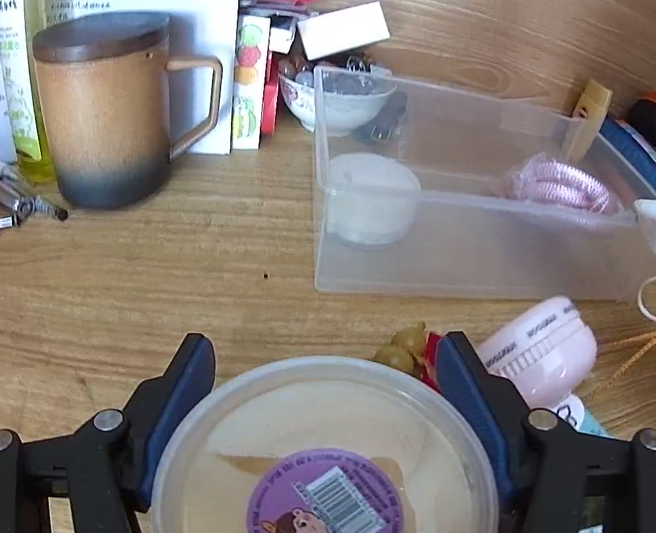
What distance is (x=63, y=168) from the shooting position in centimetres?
20.8

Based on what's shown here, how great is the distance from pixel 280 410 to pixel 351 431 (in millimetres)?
15

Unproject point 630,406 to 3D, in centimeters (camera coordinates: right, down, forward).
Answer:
(18.4, 9.0, 18.7)

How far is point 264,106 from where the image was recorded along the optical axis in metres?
0.294

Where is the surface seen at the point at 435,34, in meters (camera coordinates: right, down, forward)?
(0.113, -0.238, 0.358)

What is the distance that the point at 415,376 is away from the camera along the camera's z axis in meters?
0.178

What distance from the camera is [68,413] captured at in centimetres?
14.5

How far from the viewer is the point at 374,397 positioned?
82 millimetres

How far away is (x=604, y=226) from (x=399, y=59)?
28.1 centimetres

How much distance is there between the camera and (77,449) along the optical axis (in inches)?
2.48

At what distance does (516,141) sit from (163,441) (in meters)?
0.351

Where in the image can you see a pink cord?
(556, 181)

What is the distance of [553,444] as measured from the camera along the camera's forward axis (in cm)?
6.7

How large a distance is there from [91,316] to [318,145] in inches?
5.70

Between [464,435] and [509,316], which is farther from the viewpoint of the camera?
[509,316]

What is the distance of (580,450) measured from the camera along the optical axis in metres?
0.064

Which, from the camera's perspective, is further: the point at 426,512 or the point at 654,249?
the point at 654,249

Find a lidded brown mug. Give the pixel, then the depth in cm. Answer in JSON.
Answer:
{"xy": [104, 114], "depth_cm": 18.8}

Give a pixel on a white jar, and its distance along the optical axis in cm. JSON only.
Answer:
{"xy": [371, 199], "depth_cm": 17.2}

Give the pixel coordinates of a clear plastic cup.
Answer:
(325, 508)

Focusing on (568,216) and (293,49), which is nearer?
(568,216)
